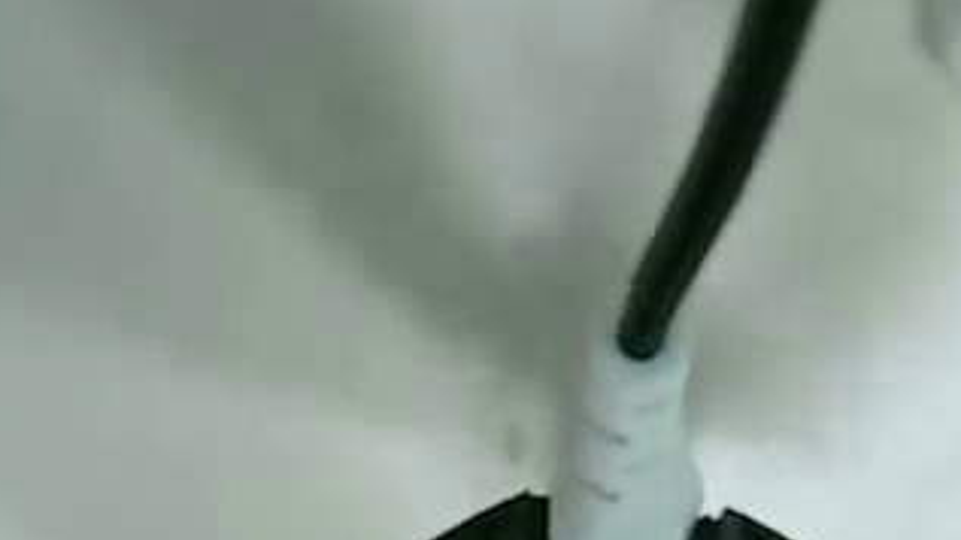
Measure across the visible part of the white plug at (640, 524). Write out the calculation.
Real size ≈ 1.2 cm
Opposite edges: (554, 517), (690, 528)
Size in the image = √((690 - 554)² + (528 - 517)²) = 136 px
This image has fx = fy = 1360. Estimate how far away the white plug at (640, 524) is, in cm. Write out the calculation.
Distance from the camera = focal length · real size / size in the image = 1360 · 1.2 / 136 = 12.0 cm
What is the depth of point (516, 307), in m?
0.12
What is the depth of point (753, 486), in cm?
13.1
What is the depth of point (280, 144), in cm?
10.3
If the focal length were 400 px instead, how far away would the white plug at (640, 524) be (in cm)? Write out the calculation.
Distance from the camera = focal length · real size / size in the image = 400 · 1.2 / 136 = 3.5 cm
